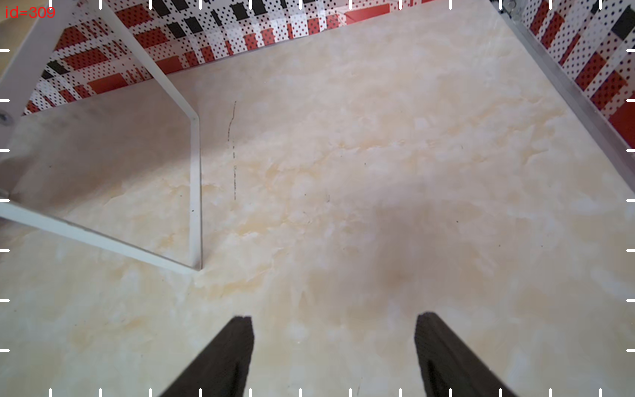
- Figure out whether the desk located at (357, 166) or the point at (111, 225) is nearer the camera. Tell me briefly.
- The desk located at (357, 166), I think.
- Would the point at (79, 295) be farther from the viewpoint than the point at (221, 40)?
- no
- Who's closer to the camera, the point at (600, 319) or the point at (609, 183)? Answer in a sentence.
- That's the point at (600, 319).
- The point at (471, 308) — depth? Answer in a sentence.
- The camera is 182 mm from the point at (471, 308).
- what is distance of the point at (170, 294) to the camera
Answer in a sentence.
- The camera is 249 mm from the point at (170, 294).
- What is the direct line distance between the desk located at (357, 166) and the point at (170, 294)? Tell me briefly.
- Approximately 217 mm.
